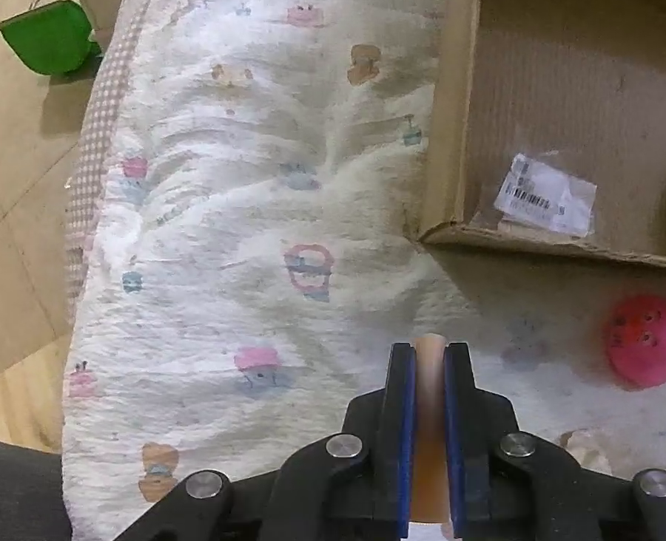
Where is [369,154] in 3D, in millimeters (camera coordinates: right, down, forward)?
(19, -62, 237)

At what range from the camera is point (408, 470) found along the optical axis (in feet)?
0.26

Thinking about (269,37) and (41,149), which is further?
(41,149)

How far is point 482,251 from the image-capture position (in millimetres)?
207

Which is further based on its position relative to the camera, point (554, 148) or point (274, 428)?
point (554, 148)

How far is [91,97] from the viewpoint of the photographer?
11.41 inches

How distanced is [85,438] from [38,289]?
779 millimetres

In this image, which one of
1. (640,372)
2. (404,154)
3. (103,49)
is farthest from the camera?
(103,49)

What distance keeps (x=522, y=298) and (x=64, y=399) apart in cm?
23.1

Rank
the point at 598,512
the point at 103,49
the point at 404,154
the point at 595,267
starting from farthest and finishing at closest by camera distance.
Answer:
the point at 103,49
the point at 404,154
the point at 595,267
the point at 598,512

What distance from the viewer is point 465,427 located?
84mm

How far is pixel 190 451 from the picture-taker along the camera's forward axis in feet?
0.62

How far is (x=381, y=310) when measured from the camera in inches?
7.58

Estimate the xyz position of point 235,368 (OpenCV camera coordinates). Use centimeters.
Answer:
(-4.4, 4.3, 19.8)

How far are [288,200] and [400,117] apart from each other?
0.08m

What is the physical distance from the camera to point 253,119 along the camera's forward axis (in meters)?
0.24

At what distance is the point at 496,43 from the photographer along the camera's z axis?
22.1cm

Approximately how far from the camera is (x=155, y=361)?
0.636 ft

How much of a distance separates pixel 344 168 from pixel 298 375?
4.33 inches

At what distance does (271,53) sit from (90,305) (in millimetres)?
172

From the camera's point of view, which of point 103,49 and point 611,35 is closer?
point 611,35

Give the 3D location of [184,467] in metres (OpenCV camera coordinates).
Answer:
(-0.070, 0.088, 0.186)

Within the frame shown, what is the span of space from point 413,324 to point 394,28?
0.19m
